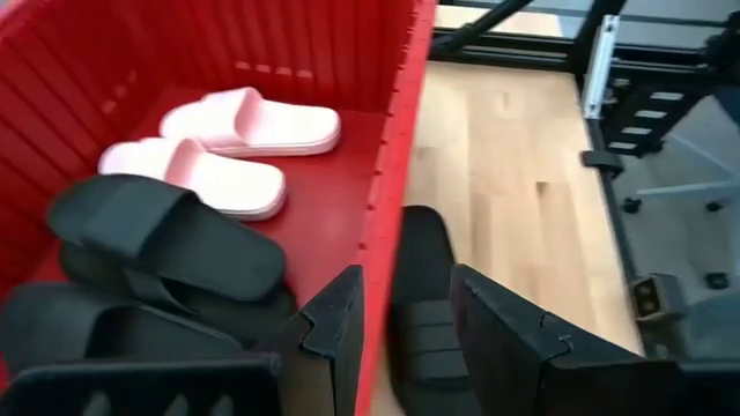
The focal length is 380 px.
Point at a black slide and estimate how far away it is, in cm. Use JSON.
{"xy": [155, 249], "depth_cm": 36.0}
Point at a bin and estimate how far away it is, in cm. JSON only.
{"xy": [111, 59], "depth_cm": 51.2}
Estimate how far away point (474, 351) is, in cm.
8.8
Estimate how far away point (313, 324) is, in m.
0.069
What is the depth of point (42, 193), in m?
0.436
